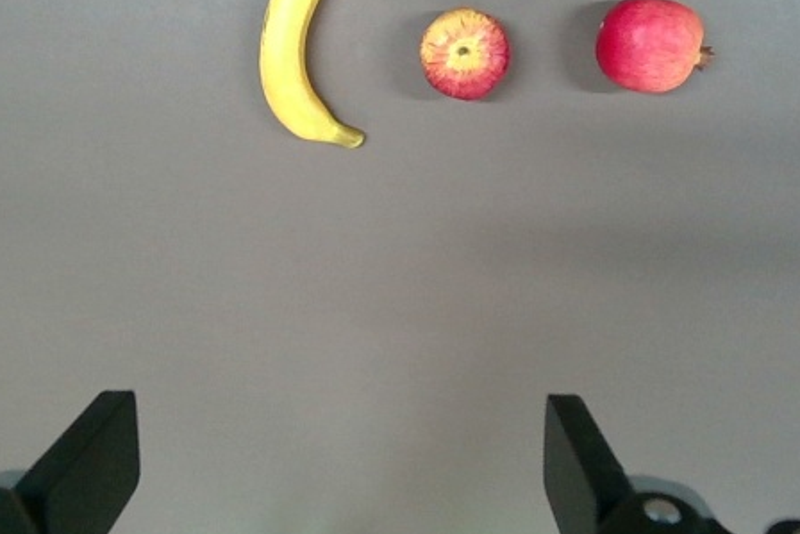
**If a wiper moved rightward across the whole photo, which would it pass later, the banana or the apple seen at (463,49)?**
the apple

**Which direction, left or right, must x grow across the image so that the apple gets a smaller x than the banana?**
left

